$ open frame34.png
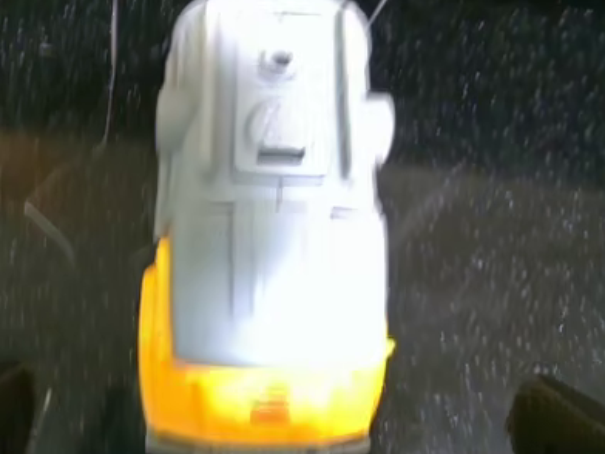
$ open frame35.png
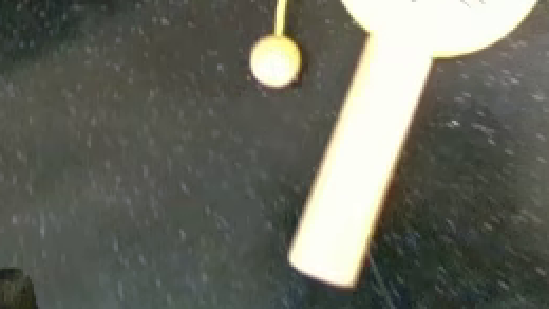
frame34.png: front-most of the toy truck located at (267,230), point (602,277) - The toy truck located at (267,230).
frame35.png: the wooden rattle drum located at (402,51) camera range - 144 mm.
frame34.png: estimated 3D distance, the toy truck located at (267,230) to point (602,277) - 140 mm.
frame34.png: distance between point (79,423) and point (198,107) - 98 mm.
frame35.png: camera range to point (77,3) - 179 mm.
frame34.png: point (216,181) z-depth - 90 mm.
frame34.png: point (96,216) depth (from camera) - 155 mm.
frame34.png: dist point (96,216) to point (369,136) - 97 mm.
